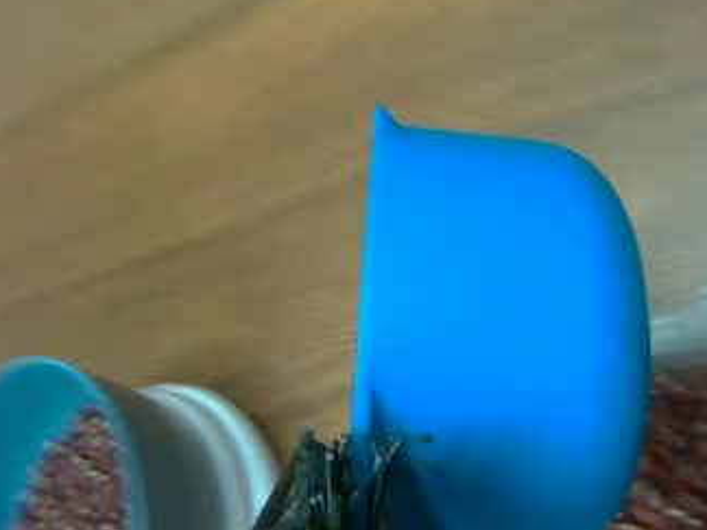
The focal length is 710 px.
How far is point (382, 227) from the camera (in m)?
0.103
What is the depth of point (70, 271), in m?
0.500
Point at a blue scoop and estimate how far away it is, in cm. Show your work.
Position in the image: (502, 363)
Endpoints: (357, 329), (647, 350)
Span in pixels = √((647 - 357)² + (350 - 329)²) = 291 px
Physical span ≈ 4.3 cm
Distance = focal length · physical span / span in pixels = 710 · 4.3 / 291 = 10.5 cm
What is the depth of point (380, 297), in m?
0.099
